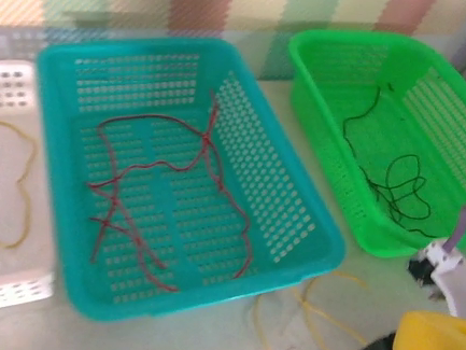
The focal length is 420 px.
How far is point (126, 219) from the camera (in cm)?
49.8
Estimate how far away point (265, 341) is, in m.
0.440
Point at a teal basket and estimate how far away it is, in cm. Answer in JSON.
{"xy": [100, 82], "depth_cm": 56.0}
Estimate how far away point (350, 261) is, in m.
0.517
